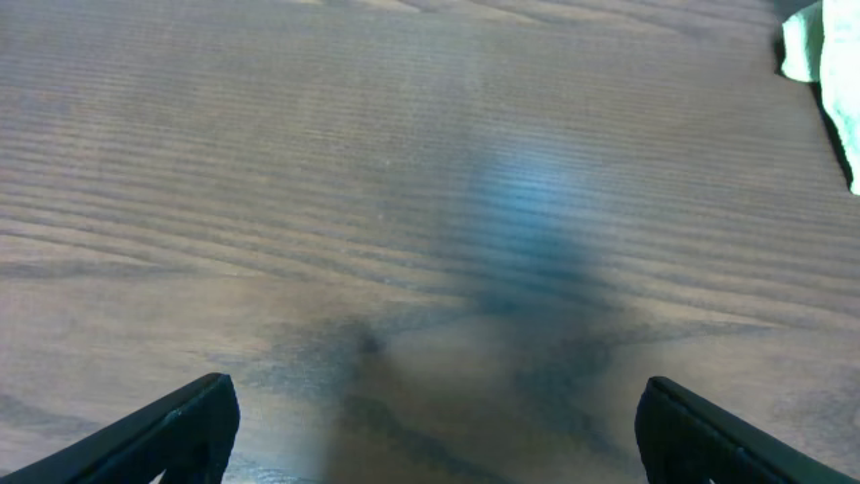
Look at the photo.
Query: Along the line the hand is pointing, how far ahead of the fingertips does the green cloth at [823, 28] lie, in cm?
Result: Approx. 19.9 centimetres.
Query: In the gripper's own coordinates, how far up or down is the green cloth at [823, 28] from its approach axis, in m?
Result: Go 0.073 metres up.
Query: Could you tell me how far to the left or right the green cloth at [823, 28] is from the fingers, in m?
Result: Roughly 0.218 metres right.
